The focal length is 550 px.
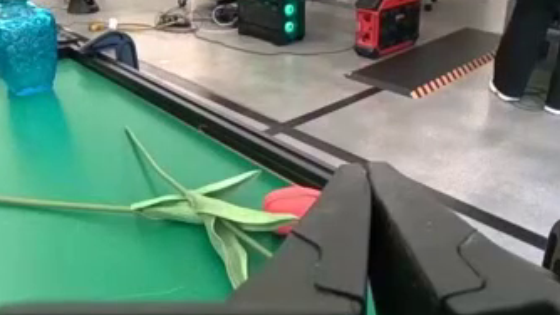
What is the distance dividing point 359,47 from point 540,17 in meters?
1.23

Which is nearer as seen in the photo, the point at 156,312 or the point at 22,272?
the point at 156,312

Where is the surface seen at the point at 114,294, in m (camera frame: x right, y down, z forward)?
(-0.100, 0.082, 0.347)

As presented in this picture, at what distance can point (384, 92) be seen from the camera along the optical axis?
2.98m

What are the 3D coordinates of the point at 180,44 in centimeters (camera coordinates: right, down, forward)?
(-71.4, -81.7, 390.2)

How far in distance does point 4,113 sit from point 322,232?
0.61 metres

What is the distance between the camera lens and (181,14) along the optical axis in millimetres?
4363

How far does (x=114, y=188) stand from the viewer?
1.493 feet

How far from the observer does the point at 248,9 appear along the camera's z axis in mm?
3944

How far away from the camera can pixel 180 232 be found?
0.40 meters

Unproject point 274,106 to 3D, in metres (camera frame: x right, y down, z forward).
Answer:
(-0.028, -0.271, 2.844)

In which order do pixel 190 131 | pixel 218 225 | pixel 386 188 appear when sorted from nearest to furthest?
pixel 386 188 < pixel 218 225 < pixel 190 131

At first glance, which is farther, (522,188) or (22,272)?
(522,188)

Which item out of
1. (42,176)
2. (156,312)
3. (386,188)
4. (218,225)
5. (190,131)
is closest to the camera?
(156,312)

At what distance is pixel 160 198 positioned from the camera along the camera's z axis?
41.3 cm

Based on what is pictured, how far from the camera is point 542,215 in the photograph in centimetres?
193.7

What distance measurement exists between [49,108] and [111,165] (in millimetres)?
168

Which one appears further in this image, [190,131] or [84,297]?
[190,131]

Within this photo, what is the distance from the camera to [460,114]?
8.887ft

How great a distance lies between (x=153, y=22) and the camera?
4.33 m

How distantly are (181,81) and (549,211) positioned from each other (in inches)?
82.39

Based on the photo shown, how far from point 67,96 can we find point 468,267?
63.4cm
